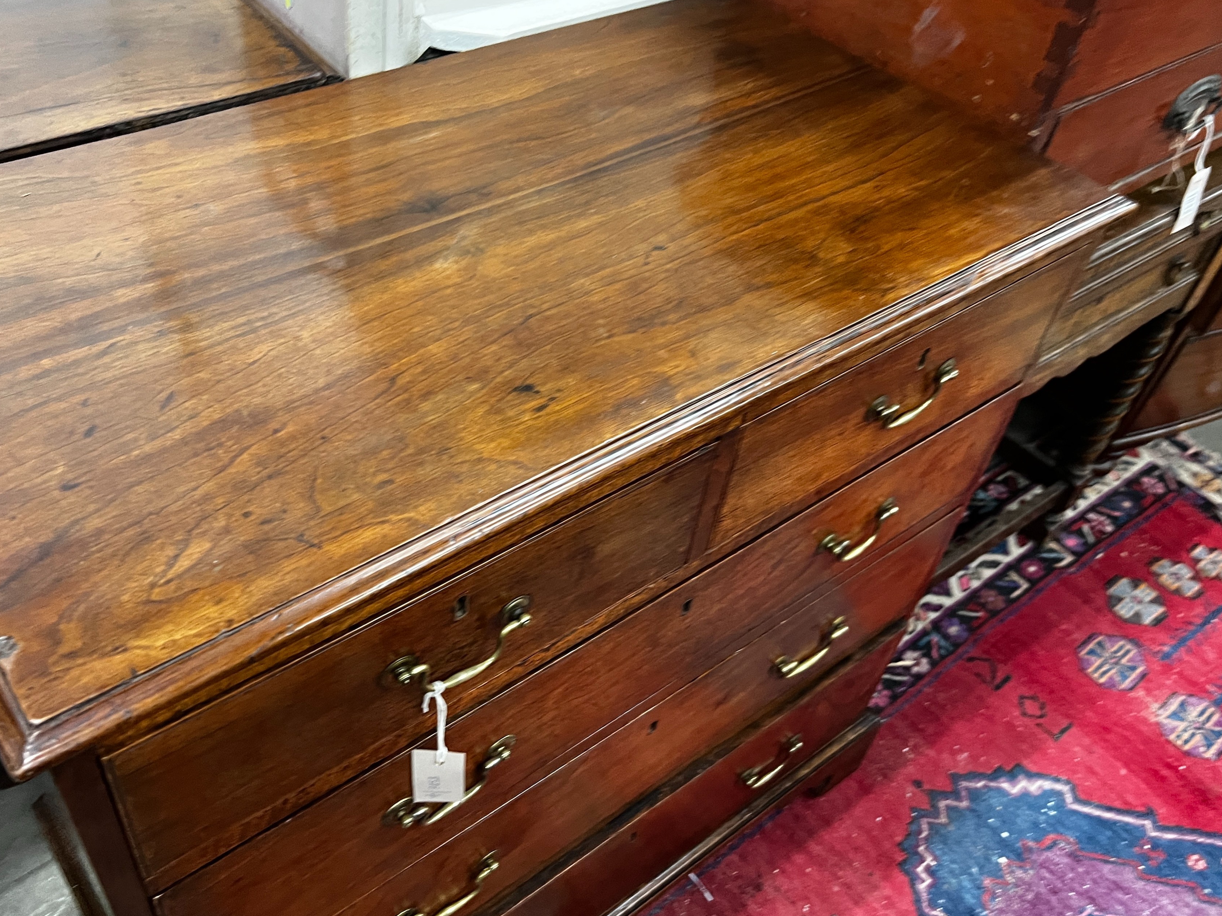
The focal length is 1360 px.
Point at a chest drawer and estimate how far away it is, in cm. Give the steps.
Pixel: (366, 695)
Opposite edges: (130, 832), (703, 482)
Size in the image = sqrt((703 - 130)^2 + (832 - 482)^2) = 671 px
Real size: about 36.8 cm
Depth = focal length * real size / size in the image = 1360 * 36.8 / 671 = 74.6 cm
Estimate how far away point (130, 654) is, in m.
0.636
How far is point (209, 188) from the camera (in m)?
0.860
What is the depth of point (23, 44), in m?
1.028
